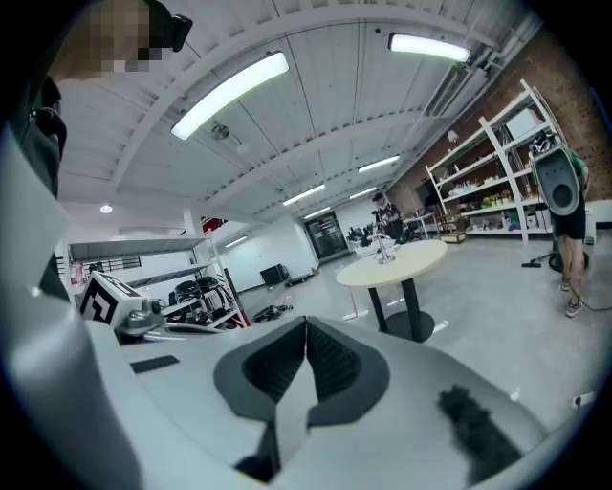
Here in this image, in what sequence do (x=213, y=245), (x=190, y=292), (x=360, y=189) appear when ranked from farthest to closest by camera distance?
(x=360, y=189) > (x=213, y=245) > (x=190, y=292)

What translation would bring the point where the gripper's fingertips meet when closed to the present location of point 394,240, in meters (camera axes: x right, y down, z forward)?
(1.309, -0.150, 1.900)

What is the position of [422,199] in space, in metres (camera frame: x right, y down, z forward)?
(3.806, -1.600, 3.984)

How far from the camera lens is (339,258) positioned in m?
5.79

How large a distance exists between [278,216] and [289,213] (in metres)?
0.42

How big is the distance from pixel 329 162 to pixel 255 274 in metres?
4.91

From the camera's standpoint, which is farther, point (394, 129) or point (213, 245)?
point (394, 129)

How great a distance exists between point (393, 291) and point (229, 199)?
3.98 meters

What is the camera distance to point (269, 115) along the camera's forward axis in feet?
4.88

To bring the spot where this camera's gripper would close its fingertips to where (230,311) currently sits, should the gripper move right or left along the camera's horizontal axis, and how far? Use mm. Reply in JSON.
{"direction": "left", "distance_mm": 1234}

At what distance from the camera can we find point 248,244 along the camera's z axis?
5.69m

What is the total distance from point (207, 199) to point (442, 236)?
592.1 centimetres

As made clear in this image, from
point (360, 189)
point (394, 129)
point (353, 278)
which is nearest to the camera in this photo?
point (353, 278)

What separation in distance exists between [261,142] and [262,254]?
170.68 inches

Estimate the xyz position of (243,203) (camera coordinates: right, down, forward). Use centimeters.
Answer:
(-184.7, -123.1, 375.8)

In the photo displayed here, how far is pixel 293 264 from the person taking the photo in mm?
5477

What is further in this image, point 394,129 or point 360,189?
point 360,189

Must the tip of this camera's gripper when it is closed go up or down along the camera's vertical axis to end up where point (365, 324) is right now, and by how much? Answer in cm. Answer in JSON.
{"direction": "down", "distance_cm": 90.1}

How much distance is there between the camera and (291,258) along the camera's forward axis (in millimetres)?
5474

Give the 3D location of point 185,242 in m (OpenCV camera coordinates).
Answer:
(-1.910, -0.069, 1.838)

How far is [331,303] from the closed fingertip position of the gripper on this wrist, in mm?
2744

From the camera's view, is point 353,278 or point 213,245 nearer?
point 353,278

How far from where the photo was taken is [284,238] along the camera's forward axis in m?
5.47

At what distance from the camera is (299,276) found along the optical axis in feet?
17.90

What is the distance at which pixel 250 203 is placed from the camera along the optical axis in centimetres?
392.2

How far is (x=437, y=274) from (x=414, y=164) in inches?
170.34

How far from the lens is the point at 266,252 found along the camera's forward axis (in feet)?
18.41
